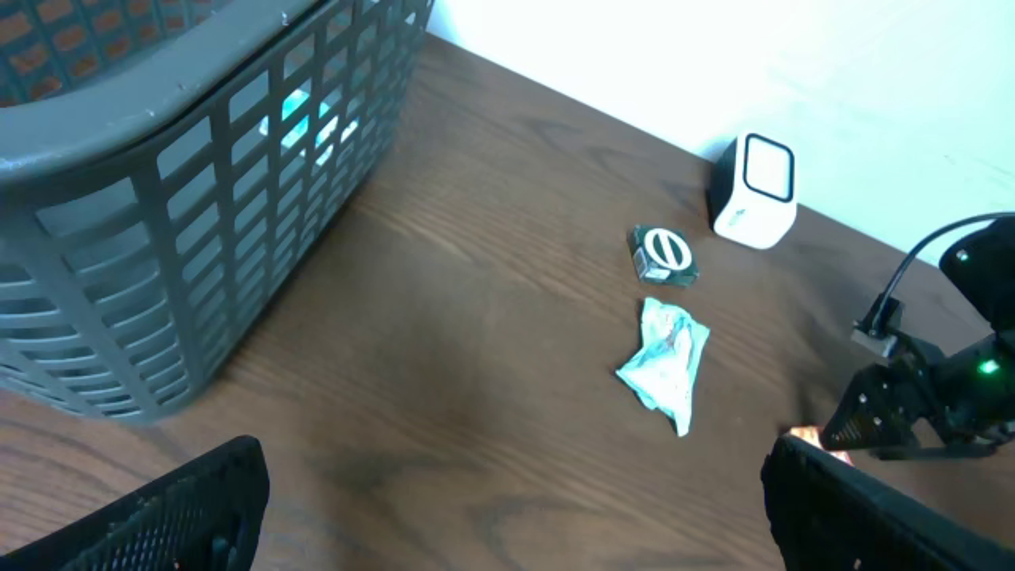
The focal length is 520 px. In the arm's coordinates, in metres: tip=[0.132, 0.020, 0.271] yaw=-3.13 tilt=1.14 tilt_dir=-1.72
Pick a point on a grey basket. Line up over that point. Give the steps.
Grey basket: pixel (184, 160)
Going straight down, the gripper lands: below the image
Error right in the image ≈ -0.102 m
Error up in the image ≈ 0.111 m
Image right, in the arm's axes = (cos(yaw), sin(yaw)) = (cos(-3.13), sin(-3.13)) = (-1.000, -0.012)
Image up, in the arm's axes = (-sin(yaw), cos(yaw)) = (0.012, -1.000)
Move = error right × image right + error up × image up = -0.102 × (-1.000, -0.012) + 0.111 × (0.012, -1.000) = (0.103, -0.110) m
Target = tip + move = (0.132, 0.020) + (0.103, -0.110) = (0.235, -0.090) m
Distance to move = √(0.103² + (-0.110)²) = 0.151 m
Lined up to begin with (within 0.02 m)? 0.151 ≥ 0.02, so no
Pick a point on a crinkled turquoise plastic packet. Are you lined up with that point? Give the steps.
Crinkled turquoise plastic packet: pixel (657, 373)
Going straight down, the gripper lands: below the image
Error right in the image ≈ 0.217 m
Error up in the image ≈ 0.180 m
Image right, in the arm's axes = (cos(yaw), sin(yaw)) = (cos(-3.13), sin(-3.13)) = (-1.000, -0.012)
Image up, in the arm's axes = (-sin(yaw), cos(yaw)) = (0.012, -1.000)
Move = error right × image right + error up × image up = 0.217 × (-1.000, -0.012) + 0.180 × (0.012, -1.000) = (-0.215, -0.183) m
Target = tip + move = (0.132, 0.020) + (-0.215, -0.183) = (-0.083, -0.163) m
Distance to move = √((-0.215)² + (-0.183)²) = 0.282 m
Lined up (within 0.02 m)? 0.282 ≥ 0.02, so no
